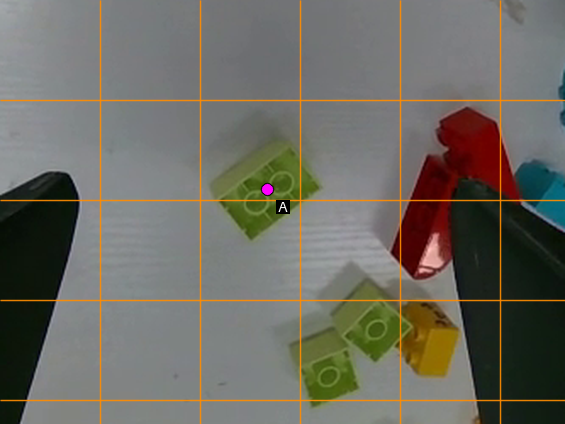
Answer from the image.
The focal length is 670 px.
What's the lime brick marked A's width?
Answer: approximately 4.6 centimeters
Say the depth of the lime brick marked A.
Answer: approximately 34.0 centimeters
